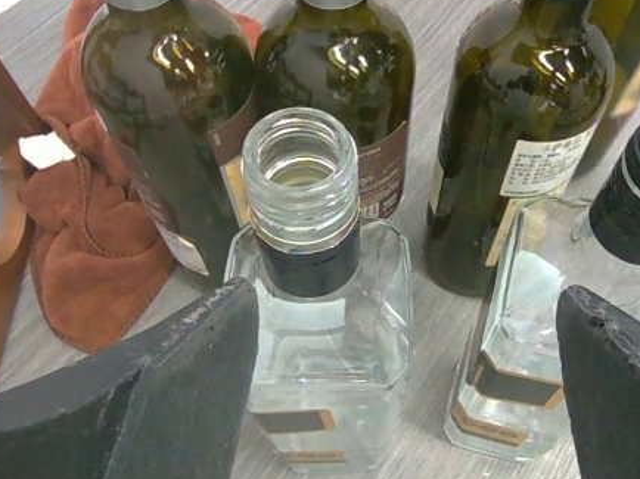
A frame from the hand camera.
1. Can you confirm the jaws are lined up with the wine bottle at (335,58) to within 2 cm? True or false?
False
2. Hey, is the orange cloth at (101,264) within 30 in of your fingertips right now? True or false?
True
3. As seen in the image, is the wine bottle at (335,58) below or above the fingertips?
Above.
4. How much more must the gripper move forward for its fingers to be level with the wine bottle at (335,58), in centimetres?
Roughly 13.7 cm.
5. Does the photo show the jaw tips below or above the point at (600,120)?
Below.
